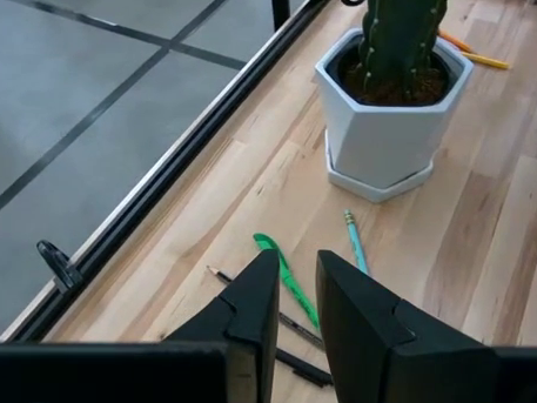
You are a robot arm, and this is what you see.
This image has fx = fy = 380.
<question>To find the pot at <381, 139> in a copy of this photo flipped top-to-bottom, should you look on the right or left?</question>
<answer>Right.</answer>
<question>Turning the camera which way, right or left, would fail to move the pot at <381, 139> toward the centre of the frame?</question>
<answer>Left.</answer>
